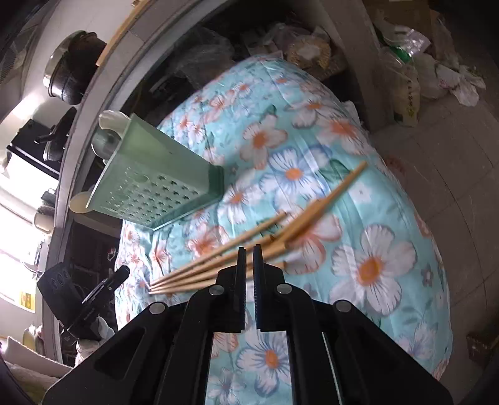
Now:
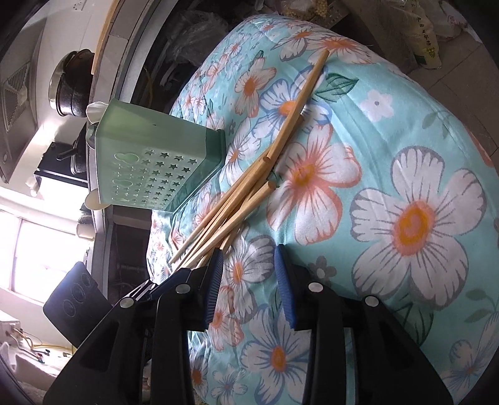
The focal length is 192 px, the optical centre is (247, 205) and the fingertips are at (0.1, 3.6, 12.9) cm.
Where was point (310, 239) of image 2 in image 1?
[299, 271]
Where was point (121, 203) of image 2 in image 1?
[106, 212]
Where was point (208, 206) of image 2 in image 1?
[205, 236]
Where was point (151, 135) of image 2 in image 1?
[165, 162]
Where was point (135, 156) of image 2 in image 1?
[146, 177]
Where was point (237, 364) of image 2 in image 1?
[232, 367]
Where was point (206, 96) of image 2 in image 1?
[207, 127]
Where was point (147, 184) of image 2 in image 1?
[143, 202]
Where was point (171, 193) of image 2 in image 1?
[161, 213]
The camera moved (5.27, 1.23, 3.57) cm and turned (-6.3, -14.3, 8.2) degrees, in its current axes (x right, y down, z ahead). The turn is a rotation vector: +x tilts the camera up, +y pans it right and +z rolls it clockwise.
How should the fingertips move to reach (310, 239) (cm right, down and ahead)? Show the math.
Match in image 1: (299, 271)
Lens distortion: too large to triangulate
Estimated depth ≈ 9.9 cm
Right of the camera ≈ 3.4 cm
Down from the camera ≈ 1.8 cm
Offset = (right, down, depth) - fingertips = (3.4, 1.8, 9.9) - (0.1, 3.6, 12.9) = (3.3, -1.8, -3.0) cm
Would closing now pinch that exact spot? no
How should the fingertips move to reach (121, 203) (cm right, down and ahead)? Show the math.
Match in image 1: (106, 212)
Lens distortion: too large to triangulate
Estimated depth ≈ 27.6 cm
Right of the camera ≈ -21.3 cm
Down from the camera ≈ -0.4 cm
Offset = (right, down, depth) - fingertips = (-21.3, -0.4, 27.6) - (0.1, 3.6, 12.9) = (-21.4, -4.0, 14.7) cm
Would closing now pinch that exact spot? no
